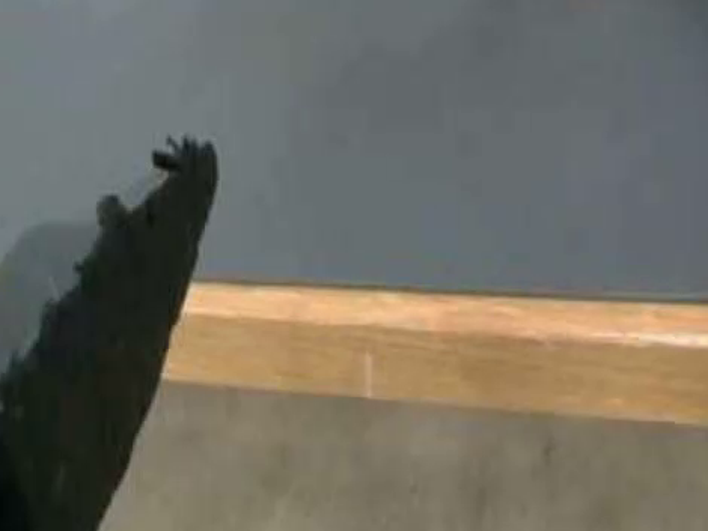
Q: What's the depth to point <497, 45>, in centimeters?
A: 30.3 cm
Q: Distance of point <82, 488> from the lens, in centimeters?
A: 9.6 cm
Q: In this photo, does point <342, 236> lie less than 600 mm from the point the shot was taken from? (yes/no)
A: yes
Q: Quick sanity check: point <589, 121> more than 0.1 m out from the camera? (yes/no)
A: yes
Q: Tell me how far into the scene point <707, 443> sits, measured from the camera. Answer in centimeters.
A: 106.1 cm
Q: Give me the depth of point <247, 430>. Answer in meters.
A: 1.241 m
